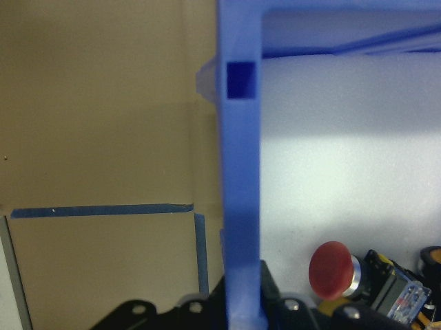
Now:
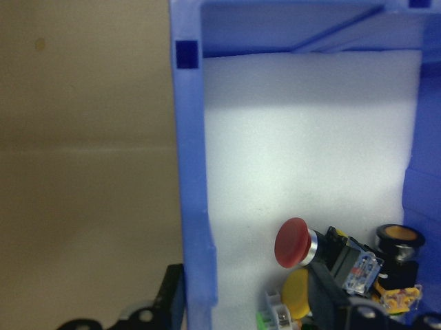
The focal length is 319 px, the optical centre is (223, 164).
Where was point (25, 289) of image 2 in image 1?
out of view
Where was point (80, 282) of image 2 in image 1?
[32, 79]
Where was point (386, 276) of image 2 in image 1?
moved
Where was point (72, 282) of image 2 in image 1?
[24, 79]
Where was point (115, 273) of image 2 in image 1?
[65, 71]
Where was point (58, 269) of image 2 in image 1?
[10, 65]
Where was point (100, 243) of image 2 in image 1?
[48, 36]
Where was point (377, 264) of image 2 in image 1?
moved
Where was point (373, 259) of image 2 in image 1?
moved
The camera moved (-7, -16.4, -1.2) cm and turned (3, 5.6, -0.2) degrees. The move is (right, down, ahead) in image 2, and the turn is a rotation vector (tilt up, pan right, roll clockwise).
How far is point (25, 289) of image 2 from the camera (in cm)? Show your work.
Match in image 1: out of view, so can't triangulate
Estimated depth: about 27.2 cm
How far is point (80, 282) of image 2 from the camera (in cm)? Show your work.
Match in image 1: (32, 79)
Lens distortion: small
Corrected for the turn = (32, 79) rotated by (-3, -5.6, 0.2) degrees = (-10, 91)
Disparity in y = 91 - 282 = -191 px
Pixels from centre = 91 - 164 = -73 px
Depth = (focal length * move down - pixels from centre * move ahead) / disparity = (319 * (-16.4) - (-73) * (-1.2)) / (-191) = (-5231.6 - 87.6) / (-191) = -5319.2 / (-191) = 27.8 cm
